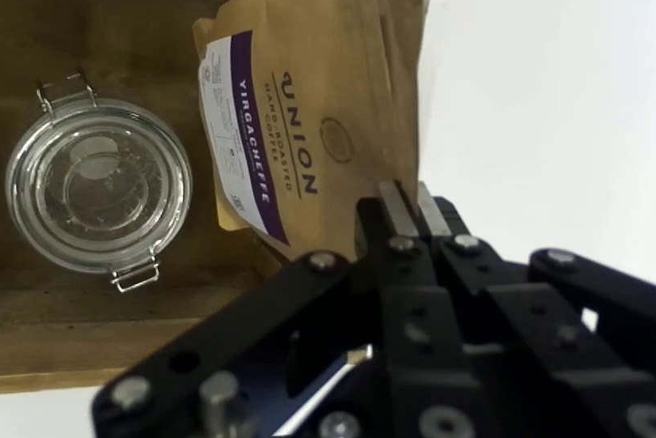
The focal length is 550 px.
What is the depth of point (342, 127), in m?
0.179
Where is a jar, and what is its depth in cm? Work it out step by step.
Position in the image: (98, 168)
Edges: (17, 145), (184, 218)
Apparent size = √((184 - 17)² + (218 - 145)²) = 182 px
Real size ≈ 9.3 cm
Depth = focal length × real size / apparent size = 550 × 9.3 / 182 = 28.1 cm
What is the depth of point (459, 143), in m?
0.505
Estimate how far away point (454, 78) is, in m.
0.491
